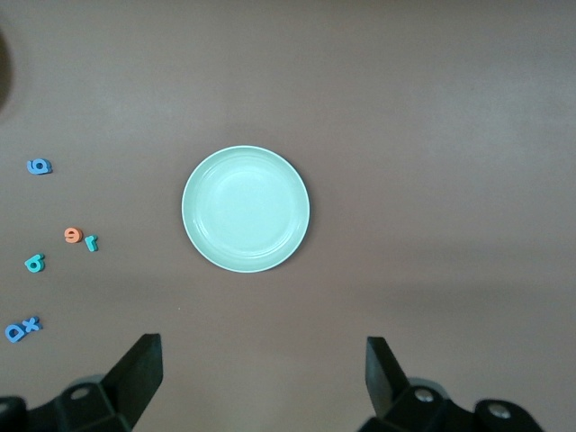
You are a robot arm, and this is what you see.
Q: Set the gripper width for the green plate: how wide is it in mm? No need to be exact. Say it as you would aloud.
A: One hundred ninety-eight millimetres.
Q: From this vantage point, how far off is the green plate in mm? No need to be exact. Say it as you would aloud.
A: Five hundred fifty-seven millimetres.
